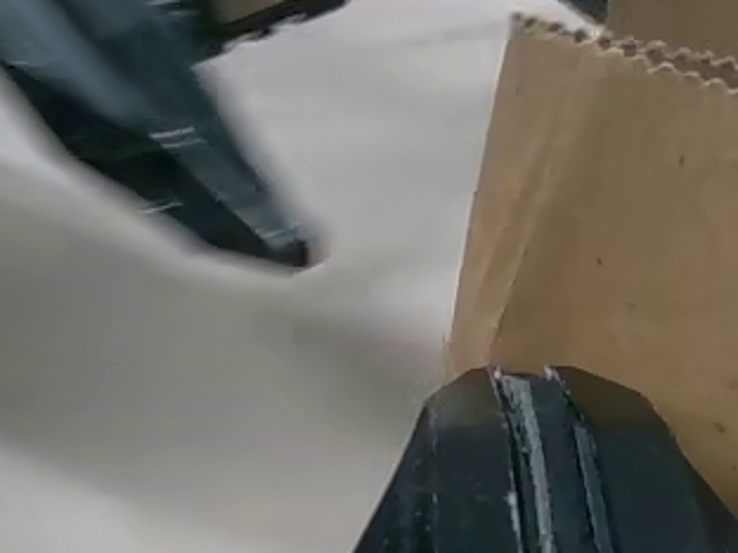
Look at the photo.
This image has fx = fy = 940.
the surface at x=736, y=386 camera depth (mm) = 84
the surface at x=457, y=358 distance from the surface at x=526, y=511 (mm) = 45
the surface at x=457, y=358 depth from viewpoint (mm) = 110
